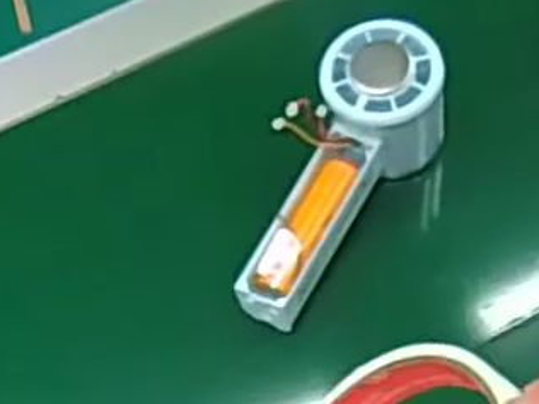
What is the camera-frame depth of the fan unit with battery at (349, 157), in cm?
53.9
